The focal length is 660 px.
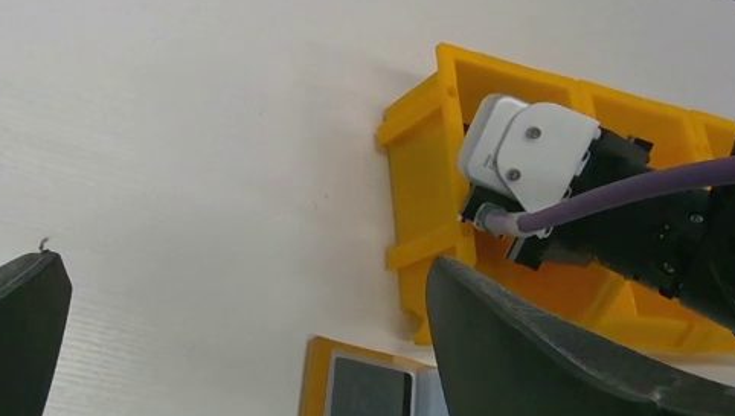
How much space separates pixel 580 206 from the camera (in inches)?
11.13

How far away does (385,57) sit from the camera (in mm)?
498

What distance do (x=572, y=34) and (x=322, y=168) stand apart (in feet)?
1.057

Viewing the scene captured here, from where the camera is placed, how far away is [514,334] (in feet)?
0.330

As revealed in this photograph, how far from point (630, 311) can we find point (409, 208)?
198 mm

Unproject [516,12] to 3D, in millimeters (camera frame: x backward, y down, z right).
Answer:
(-601, -171, 127)

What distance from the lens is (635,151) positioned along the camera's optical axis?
0.359 meters

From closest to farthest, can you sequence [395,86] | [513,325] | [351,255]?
[513,325], [351,255], [395,86]

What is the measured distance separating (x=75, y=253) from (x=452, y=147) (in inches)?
8.76

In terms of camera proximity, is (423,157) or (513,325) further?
(423,157)

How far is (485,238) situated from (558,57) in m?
0.230

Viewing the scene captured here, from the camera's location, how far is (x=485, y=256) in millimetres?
466

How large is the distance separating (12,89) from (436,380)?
1.000 ft

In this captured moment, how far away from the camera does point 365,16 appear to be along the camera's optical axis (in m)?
0.502

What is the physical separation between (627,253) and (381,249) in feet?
0.501

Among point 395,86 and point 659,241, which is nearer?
point 659,241

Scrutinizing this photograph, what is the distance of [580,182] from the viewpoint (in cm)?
33.1

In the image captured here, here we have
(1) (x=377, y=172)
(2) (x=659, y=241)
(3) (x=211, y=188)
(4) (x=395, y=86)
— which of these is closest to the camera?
(2) (x=659, y=241)

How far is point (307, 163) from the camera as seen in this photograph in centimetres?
42.9

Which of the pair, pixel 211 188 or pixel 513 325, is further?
pixel 211 188

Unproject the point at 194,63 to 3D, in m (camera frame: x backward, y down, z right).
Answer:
(-0.407, -0.092, -0.110)

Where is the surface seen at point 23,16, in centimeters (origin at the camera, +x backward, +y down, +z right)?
(-35.4, -11.1, -19.8)

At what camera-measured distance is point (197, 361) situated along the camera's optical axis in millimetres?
348
